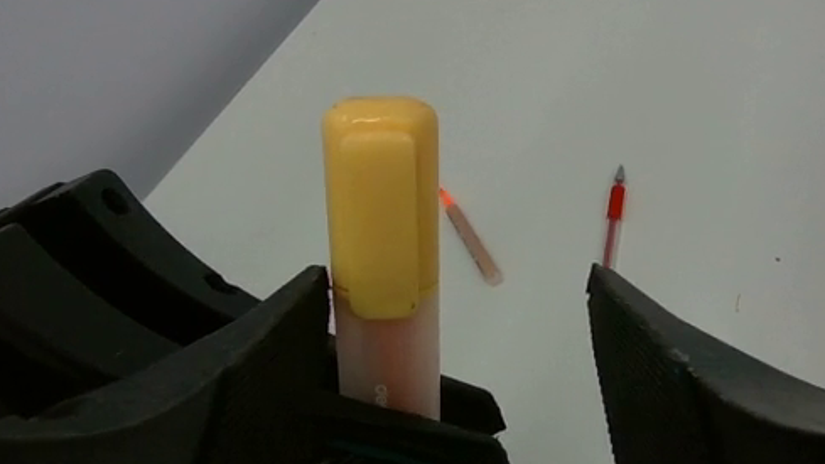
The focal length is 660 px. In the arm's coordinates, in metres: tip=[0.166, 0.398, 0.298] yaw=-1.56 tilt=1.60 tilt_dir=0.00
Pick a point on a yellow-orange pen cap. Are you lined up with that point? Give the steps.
Yellow-orange pen cap: at (380, 210)
Where the gripper would land if lowered vertically: (455, 284)
Error right in the picture ≈ -0.009 m
Error up in the picture ≈ 0.000 m
Picture right, in the arm's axes = (cos(yaw), sin(yaw)) = (cos(-1.56), sin(-1.56)) = (0.011, -1.000)
Picture up, in the arm's axes = (-sin(yaw), cos(yaw)) = (1.000, 0.011)
Move = error right * picture right + error up * picture up = -0.009 * (0.011, -1.000) + 0.000 * (1.000, 0.011) = (0.000, 0.009) m
Goal = tip + move = (0.166, 0.398) + (0.000, 0.009) = (0.166, 0.407) m
Distance to move = sqrt(0.000^2 + 0.009^2) = 0.009 m
Lined up (within 0.02 m)? 0.009 < 0.02, so yes
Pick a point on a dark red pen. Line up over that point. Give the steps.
Dark red pen: at (614, 216)
Where the gripper would land if lowered vertically: (455, 284)
Error right in the picture ≈ 0.061 m
Error up in the picture ≈ 0.232 m
Picture right, in the arm's axes = (cos(yaw), sin(yaw)) = (cos(-1.56), sin(-1.56)) = (0.011, -1.000)
Picture up, in the arm's axes = (-sin(yaw), cos(yaw)) = (1.000, 0.011)
Move = error right * picture right + error up * picture up = 0.061 * (0.011, -1.000) + 0.232 * (1.000, 0.011) = (0.233, -0.058) m
Goal = tip + move = (0.166, 0.398) + (0.233, -0.058) = (0.399, 0.340) m
Distance to move = sqrt(0.233^2 + (-0.058)^2) = 0.240 m
Lined up before the move (within 0.02 m)? 0.240 >= 0.02, so no
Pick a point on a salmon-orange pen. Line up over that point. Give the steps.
Salmon-orange pen: at (471, 238)
Where the gripper would land if lowered vertically: (455, 284)
Error right in the picture ≈ -0.049 m (as if seen from straight overhead; perspective puts the point's pixel right of the landing spot)
Error up in the picture ≈ 0.231 m
Picture right, in the arm's axes = (cos(yaw), sin(yaw)) = (cos(-1.56), sin(-1.56)) = (0.011, -1.000)
Picture up, in the arm's axes = (-sin(yaw), cos(yaw)) = (1.000, 0.011)
Move = error right * picture right + error up * picture up = -0.049 * (0.011, -1.000) + 0.231 * (1.000, 0.011) = (0.230, 0.052) m
Goal = tip + move = (0.166, 0.398) + (0.230, 0.052) = (0.396, 0.450) m
Distance to move = sqrt(0.230^2 + 0.052^2) = 0.236 m
Lined up before the move (within 0.02 m)? 0.236 >= 0.02, so no
